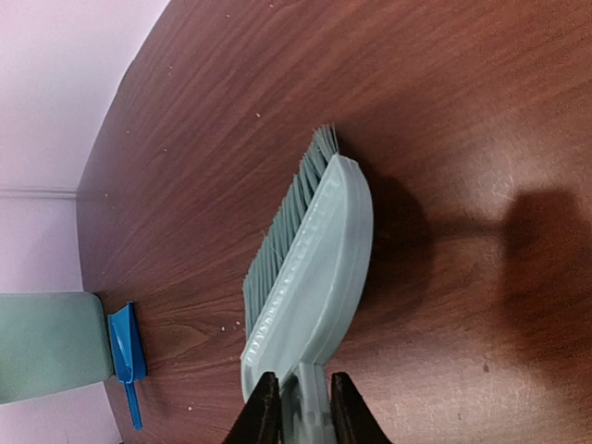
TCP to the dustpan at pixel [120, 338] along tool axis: 24 centimetres
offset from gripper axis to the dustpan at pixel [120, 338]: left by 28 centimetres / down by 25 centimetres
